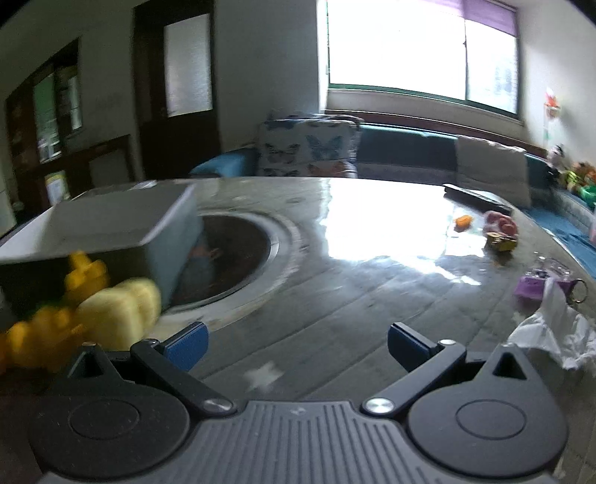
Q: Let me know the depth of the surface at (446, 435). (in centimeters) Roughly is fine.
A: About 5 centimeters
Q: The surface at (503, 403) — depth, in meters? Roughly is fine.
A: About 0.05 meters
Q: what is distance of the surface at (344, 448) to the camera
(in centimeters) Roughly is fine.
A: About 5 centimeters
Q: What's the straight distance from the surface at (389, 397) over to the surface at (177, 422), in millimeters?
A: About 50 millimeters
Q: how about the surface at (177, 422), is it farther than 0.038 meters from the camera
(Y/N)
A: Y
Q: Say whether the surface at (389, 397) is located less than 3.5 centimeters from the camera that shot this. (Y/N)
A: N
